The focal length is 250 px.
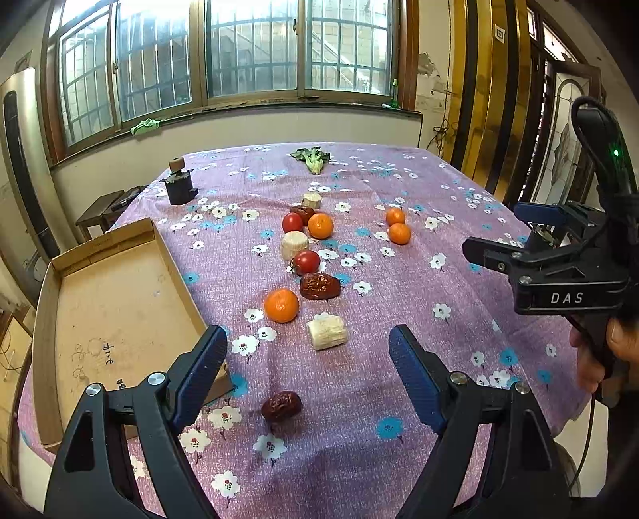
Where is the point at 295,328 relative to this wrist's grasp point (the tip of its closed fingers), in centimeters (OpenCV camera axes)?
(-1.2, 3.1, 10.6)

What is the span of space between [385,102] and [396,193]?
1.263m

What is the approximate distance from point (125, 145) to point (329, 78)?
1410 mm

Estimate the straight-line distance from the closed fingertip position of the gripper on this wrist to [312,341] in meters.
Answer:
0.086

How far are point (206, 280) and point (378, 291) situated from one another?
0.207 metres

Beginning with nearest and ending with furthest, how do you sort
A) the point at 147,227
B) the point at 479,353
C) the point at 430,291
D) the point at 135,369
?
1. the point at 135,369
2. the point at 479,353
3. the point at 430,291
4. the point at 147,227

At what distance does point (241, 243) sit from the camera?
345mm

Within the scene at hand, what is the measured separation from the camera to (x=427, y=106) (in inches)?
48.59

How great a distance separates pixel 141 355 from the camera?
0.189 metres

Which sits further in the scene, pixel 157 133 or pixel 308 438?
pixel 157 133

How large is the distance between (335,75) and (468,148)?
99.1cm

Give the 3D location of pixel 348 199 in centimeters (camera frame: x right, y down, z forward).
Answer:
(7.6, -11.6, 44.2)

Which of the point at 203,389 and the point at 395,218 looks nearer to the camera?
the point at 203,389

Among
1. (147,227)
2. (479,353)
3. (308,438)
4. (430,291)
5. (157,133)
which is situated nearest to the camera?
(308,438)

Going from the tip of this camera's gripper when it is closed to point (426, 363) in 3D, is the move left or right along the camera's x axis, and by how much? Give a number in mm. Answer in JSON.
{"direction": "right", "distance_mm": 46}

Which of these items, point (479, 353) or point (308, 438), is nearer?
point (308, 438)

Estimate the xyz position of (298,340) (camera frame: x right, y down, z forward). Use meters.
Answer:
(-0.009, 0.074, 0.225)

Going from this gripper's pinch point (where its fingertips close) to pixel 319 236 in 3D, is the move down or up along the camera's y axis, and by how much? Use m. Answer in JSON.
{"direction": "up", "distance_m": 0.071}

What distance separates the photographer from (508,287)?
0.271 meters

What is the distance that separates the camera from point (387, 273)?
297 mm

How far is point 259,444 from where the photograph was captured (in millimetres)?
144

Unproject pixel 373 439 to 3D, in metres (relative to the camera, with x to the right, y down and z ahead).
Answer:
(0.050, 0.135, 0.147)

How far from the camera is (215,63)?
109.9cm

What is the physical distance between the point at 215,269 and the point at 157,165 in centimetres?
144.0

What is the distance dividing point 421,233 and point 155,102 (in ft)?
5.988

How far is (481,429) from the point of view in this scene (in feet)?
0.460

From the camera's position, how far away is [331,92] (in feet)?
4.143
